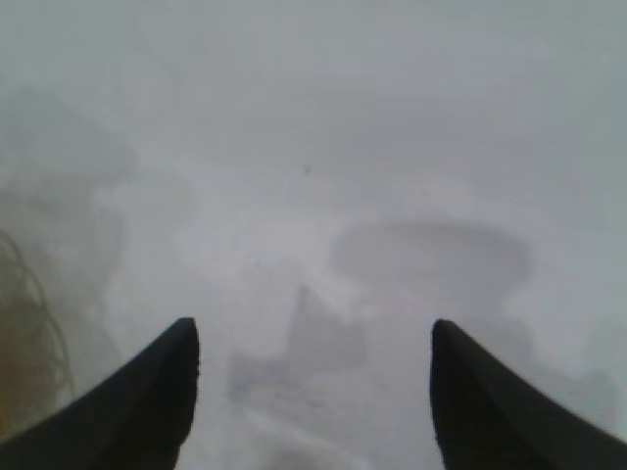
**Tell me how far it is between the point at [281, 390] and the point at [533, 245]. [centimetres] Round it.**
13 cm

**Check whether the distance from the camera to the point at [423, 329] is below 36 cm. Reply YES or NO.**
YES

**What depth does the camera see the point at [386, 181] at? [centimetres] Round it.**
23 cm

